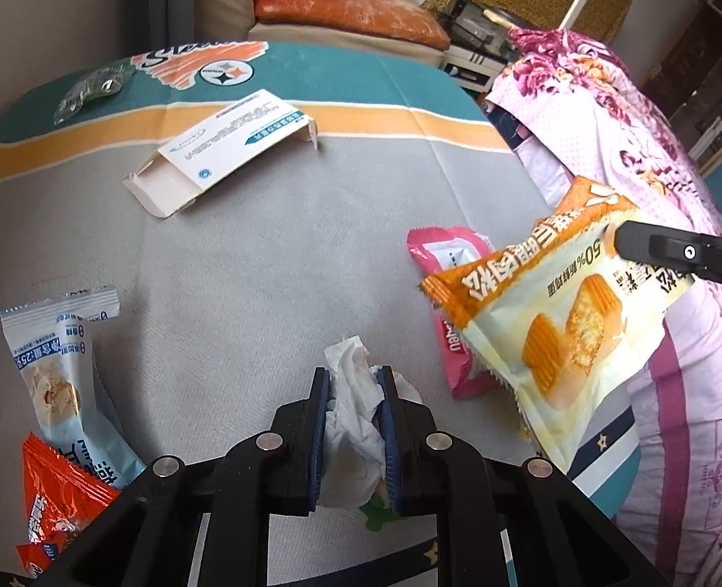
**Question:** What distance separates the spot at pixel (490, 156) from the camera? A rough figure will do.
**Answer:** ~33 cm

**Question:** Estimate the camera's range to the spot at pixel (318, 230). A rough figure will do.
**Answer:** ~22 cm

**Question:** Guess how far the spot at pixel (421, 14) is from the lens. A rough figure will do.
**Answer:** ~83 cm

